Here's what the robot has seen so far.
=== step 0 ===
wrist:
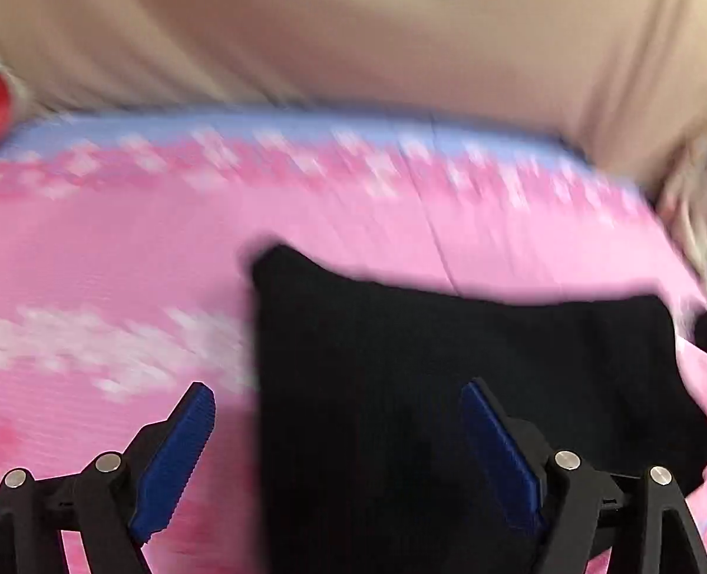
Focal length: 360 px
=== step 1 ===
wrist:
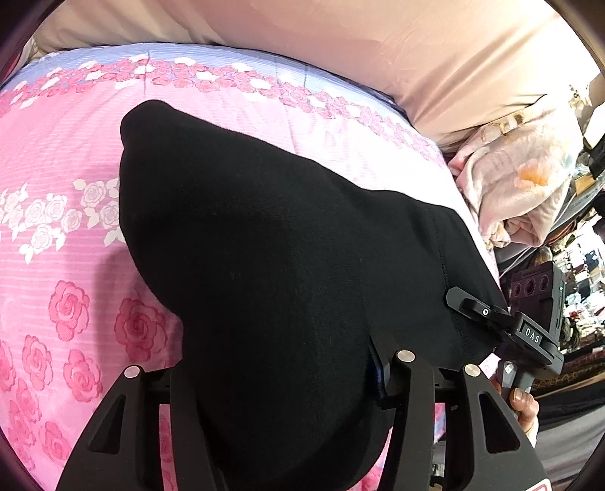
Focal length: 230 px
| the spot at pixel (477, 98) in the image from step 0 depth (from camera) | 0.46 m |
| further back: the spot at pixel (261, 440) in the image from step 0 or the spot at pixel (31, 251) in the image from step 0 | the spot at pixel (31, 251) in the image from step 0 |
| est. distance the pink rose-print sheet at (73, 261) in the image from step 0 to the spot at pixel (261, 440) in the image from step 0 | 0.23 m |
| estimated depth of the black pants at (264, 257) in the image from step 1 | 0.09 m |
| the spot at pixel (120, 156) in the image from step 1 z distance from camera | 0.15 m |
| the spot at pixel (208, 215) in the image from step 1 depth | 0.09 m |
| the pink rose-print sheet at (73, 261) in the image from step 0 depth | 0.25 m |
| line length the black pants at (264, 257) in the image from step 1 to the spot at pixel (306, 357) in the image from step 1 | 0.04 m |
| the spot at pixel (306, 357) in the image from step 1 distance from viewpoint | 0.08 m |
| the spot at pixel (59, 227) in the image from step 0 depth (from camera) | 0.28 m |
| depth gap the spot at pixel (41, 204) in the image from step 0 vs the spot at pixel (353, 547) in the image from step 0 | 0.16 m |
